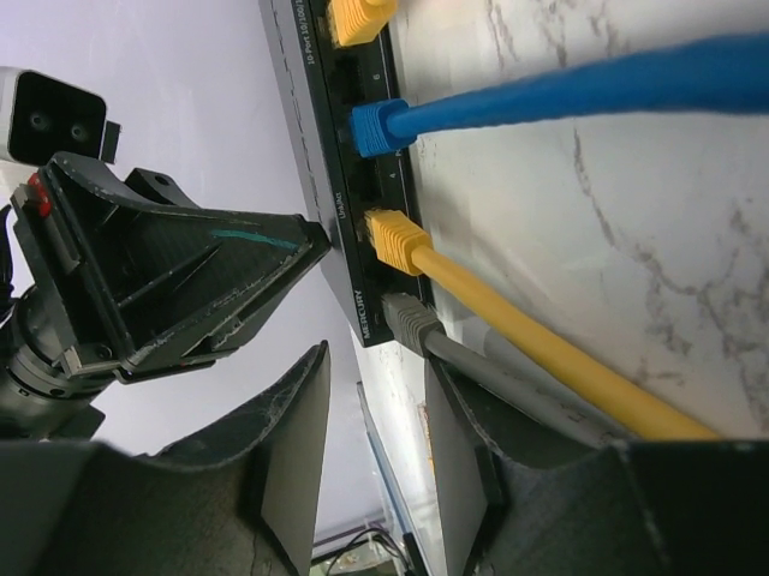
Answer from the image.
Q: Identify whether the grey plug at 411,319 is left or right of the gripper in the image.
A: Right.
Q: Would you say the blue plug at 375,126 is less than 13 centimetres from the gripper's fingertips?
A: Yes.
